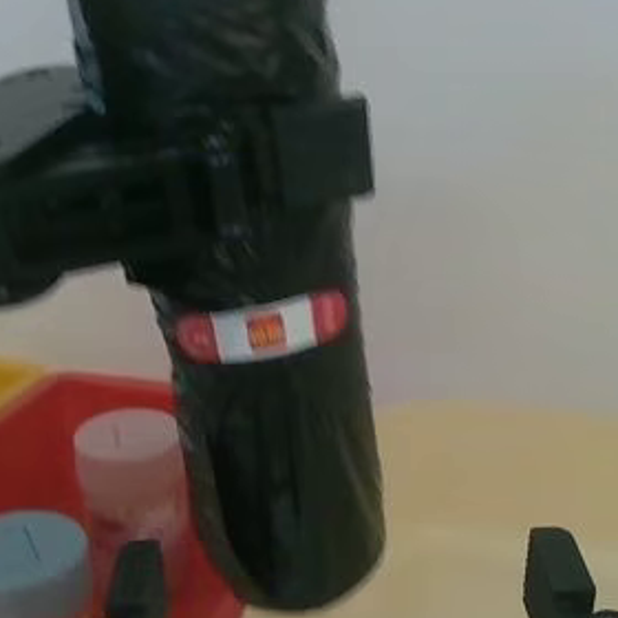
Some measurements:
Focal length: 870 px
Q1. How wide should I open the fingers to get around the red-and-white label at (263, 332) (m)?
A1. 0.011 m

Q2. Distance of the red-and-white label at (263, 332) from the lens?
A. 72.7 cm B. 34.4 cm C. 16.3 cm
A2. C

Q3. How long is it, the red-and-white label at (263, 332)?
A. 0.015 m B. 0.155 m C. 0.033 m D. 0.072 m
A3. C

